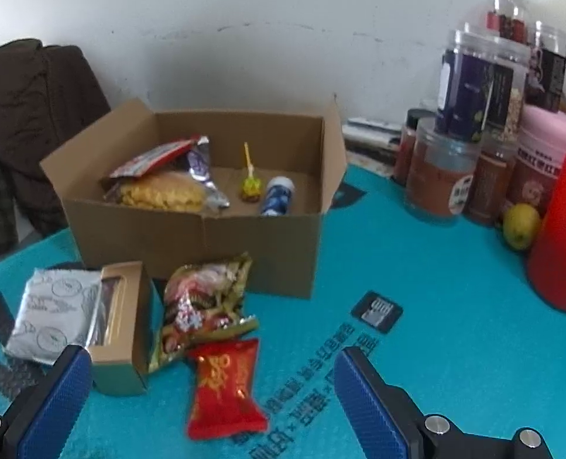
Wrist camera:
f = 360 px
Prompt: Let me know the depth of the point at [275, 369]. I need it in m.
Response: About 0.252 metres

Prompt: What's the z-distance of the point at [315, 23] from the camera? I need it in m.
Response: About 0.576 metres

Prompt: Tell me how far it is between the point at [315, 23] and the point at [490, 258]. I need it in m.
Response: About 0.480 metres

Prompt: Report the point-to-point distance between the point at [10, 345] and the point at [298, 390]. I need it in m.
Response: About 0.230 metres

